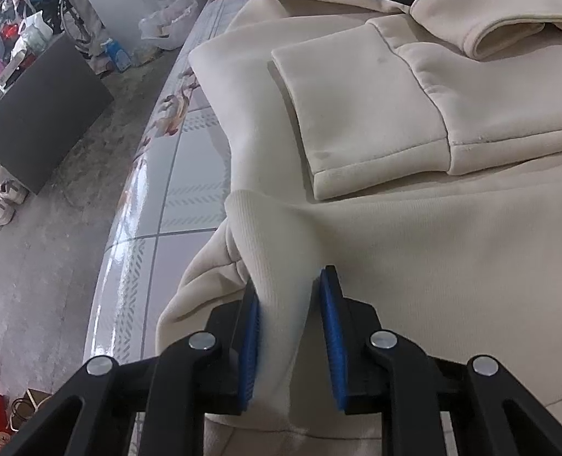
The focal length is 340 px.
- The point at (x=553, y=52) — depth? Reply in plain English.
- I'd estimate 14.1 cm.
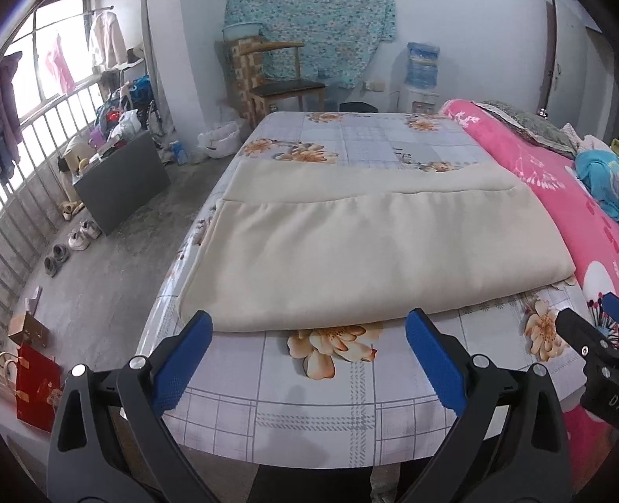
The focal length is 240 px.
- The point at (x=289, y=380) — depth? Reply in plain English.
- I'd estimate 18.8 cm.
